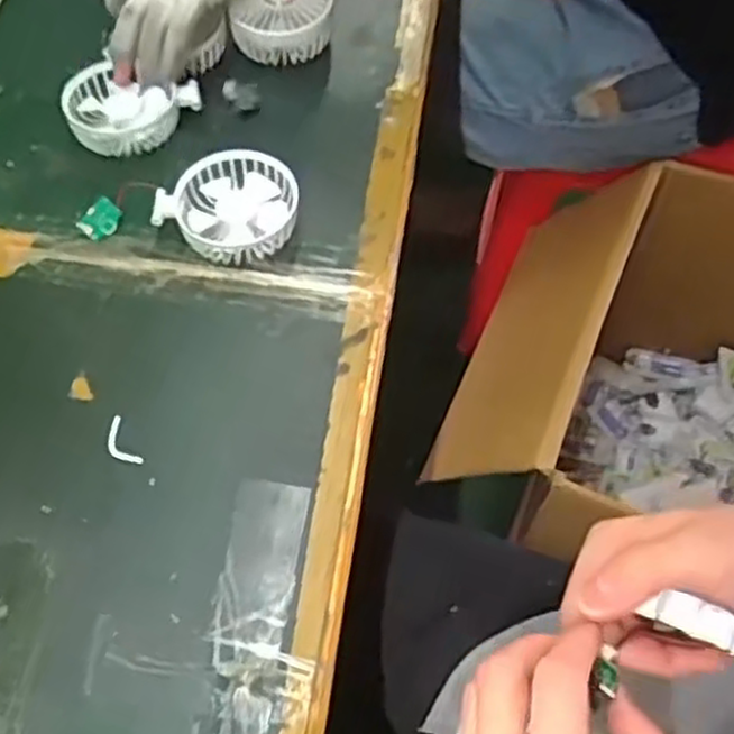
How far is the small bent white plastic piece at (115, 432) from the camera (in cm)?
54.4
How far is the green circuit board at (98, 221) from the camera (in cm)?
62.5
